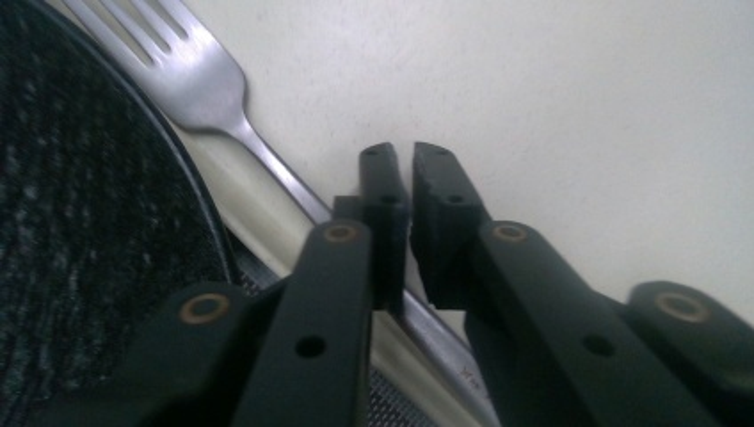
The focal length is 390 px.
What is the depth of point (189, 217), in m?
0.089
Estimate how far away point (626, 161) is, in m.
0.122
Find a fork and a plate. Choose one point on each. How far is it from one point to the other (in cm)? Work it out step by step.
Fork: pixel (189, 79), depth ≈ 10.3 cm
Plate: pixel (114, 232), depth ≈ 9.0 cm
Difference across the image ≈ 4.2 cm
Depth difference = 10.3 − 9.0 = 1.3 cm
Total distance = √(difference across the image² + depth difference²) = √(4.2² + 1.3²) = 4.4 cm
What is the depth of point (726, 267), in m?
0.128
